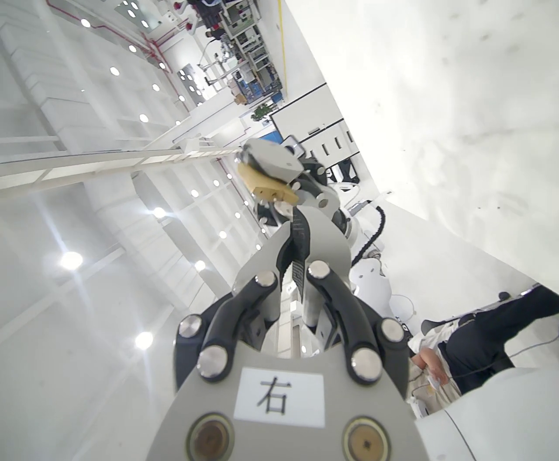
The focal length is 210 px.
In camera coordinates, point (339, 133) has a depth of 6.7 feet.
The camera is separated from point (133, 209) by 13.2 feet.
The distance from the camera to point (476, 205) is 0.8 feet.
The camera is separated from point (77, 329) by 9.1 feet.
For point (177, 409) versus point (177, 94), the deeper object is point (177, 94).
